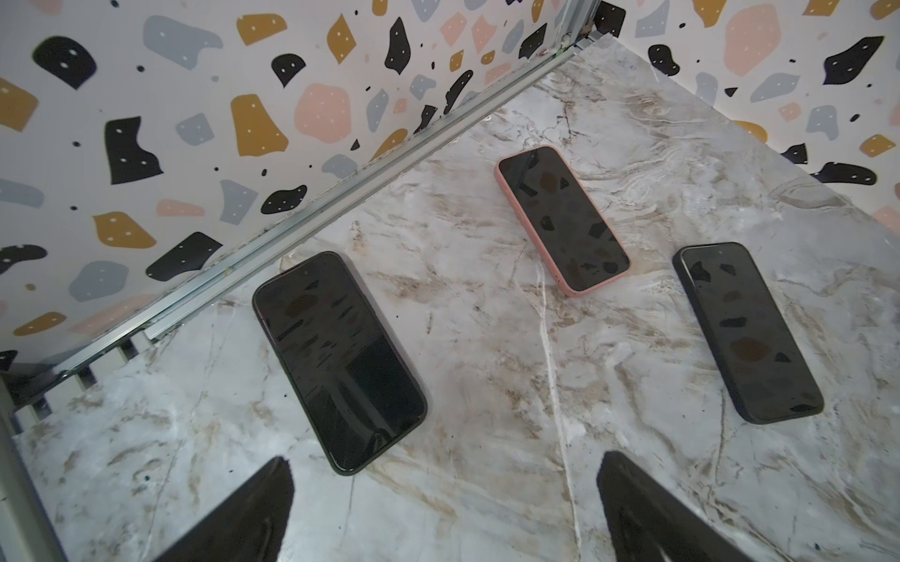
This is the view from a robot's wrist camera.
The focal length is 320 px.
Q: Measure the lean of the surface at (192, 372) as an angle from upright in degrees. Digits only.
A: 90
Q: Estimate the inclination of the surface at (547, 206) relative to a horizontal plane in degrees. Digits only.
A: 1
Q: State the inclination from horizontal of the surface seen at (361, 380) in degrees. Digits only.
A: 1
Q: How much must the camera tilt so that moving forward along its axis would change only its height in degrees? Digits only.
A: 27
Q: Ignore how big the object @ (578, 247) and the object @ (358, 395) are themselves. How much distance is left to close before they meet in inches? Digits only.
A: 5.7
